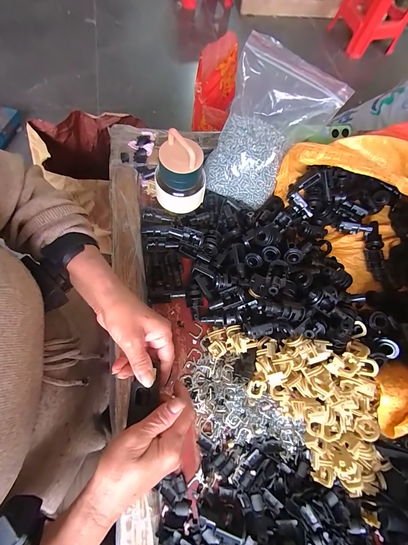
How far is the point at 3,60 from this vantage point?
1578 mm

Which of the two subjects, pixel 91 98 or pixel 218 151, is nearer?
pixel 218 151

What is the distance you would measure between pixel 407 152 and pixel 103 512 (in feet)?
1.572

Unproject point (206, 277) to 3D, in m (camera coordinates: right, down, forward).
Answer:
(0.004, 0.007, 0.366)

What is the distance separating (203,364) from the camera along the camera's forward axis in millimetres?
348

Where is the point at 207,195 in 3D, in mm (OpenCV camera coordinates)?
(7, -134, 423)

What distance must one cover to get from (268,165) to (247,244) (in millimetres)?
123

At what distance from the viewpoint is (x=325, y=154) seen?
1.020 feet

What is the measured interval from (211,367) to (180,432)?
0.401 ft

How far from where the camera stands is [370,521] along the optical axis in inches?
11.65

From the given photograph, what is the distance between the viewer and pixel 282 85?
13.45 inches

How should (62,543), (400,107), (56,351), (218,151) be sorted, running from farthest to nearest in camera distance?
(400,107)
(218,151)
(56,351)
(62,543)

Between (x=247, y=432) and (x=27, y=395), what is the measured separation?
259 millimetres

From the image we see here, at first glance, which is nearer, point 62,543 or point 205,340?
point 62,543

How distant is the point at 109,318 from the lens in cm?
24.8

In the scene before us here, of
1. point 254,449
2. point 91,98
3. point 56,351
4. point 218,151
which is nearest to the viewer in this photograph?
point 56,351

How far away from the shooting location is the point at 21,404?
194 mm

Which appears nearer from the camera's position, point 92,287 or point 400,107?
point 92,287

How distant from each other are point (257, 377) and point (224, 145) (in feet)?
1.123

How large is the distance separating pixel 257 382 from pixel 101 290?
0.227m

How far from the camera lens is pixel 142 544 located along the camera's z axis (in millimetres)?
267

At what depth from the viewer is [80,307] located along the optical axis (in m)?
0.382

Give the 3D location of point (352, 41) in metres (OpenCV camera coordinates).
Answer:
(1.005, -1.561, 1.638)
